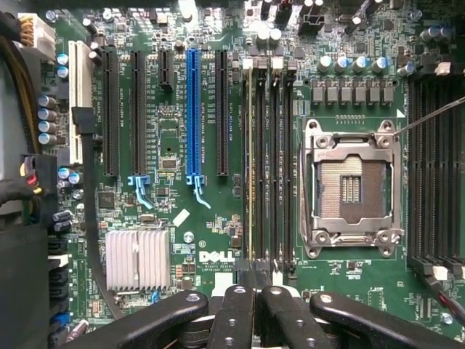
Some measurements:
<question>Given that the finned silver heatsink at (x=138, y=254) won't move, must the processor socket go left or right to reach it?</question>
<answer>left</answer>
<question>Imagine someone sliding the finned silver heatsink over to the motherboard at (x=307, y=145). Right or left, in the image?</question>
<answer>right</answer>
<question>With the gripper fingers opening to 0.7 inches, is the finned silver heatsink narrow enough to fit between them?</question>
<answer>no</answer>
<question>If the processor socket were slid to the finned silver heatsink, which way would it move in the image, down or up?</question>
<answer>down</answer>
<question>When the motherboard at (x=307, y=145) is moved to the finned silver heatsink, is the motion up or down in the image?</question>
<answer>down</answer>
